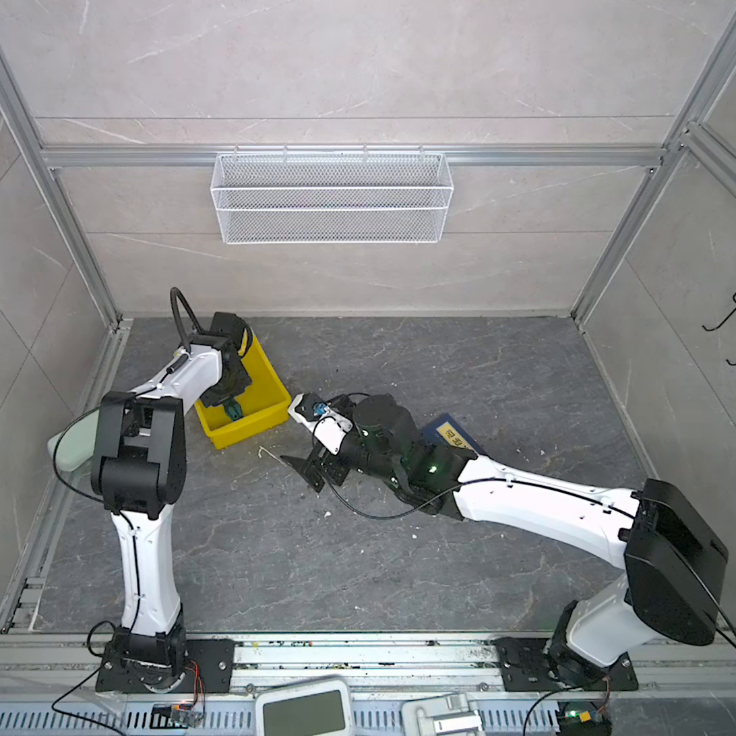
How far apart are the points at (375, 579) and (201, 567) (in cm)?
29.9
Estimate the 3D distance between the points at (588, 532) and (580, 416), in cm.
64.9
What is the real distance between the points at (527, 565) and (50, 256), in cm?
108.6
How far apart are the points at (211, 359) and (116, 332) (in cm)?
62.6
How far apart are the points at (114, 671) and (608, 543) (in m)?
0.712
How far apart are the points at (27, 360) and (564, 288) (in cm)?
120.6
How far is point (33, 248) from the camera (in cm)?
96.1
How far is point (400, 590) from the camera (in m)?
0.825
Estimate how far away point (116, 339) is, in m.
1.218
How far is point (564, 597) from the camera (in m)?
0.816
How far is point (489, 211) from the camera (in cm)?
105.3
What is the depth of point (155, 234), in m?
1.096
